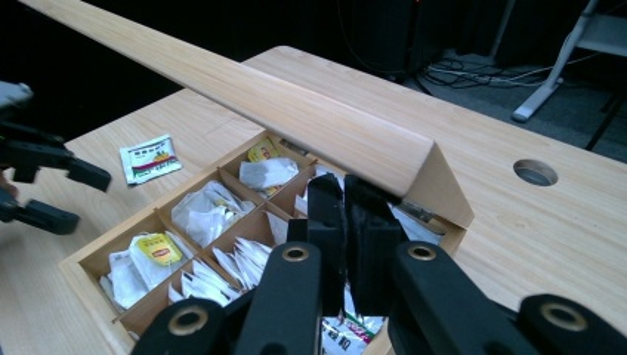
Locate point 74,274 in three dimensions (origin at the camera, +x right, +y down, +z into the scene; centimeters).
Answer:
(-17.9, 7.3, 23.9)

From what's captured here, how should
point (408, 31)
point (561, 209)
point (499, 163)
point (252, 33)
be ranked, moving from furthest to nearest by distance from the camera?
point (408, 31) > point (252, 33) > point (499, 163) > point (561, 209)

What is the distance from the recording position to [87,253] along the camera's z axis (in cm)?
25.2

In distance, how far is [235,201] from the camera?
29.6 centimetres

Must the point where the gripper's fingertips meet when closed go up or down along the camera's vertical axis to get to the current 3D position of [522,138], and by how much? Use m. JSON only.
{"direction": "up", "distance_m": 0.061}

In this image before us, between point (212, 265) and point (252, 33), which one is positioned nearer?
point (212, 265)

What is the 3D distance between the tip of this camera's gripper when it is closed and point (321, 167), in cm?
20.7

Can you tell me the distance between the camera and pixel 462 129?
465mm

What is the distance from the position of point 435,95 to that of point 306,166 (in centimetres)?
170.3

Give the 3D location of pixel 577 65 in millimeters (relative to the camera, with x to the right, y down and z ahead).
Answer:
(1572, -663, 1896)

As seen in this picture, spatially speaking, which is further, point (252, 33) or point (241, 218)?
point (252, 33)

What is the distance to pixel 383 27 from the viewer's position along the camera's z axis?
1753 millimetres

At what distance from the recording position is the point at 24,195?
411mm

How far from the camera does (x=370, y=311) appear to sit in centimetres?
7.7

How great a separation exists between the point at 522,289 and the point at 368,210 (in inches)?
11.49

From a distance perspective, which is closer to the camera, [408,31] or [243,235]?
[243,235]

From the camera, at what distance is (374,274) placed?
7.5 centimetres

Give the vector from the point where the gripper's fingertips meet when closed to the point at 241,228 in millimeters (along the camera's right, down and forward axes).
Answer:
(-69, 37, 159)

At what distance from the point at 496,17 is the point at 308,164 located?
2.25 m

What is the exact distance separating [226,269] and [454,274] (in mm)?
209

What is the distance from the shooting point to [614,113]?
1257 millimetres

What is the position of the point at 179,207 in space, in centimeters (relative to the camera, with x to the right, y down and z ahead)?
(-12.2, 2.8, 29.4)

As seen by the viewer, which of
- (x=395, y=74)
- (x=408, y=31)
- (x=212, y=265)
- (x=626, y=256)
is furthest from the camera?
(x=395, y=74)

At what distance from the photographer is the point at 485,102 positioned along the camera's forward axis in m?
1.73

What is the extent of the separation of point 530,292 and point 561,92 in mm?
1957

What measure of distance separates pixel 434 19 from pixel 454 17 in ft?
1.03

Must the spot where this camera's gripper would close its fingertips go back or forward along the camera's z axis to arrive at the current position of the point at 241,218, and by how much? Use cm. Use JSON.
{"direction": "forward", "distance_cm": 15.9}
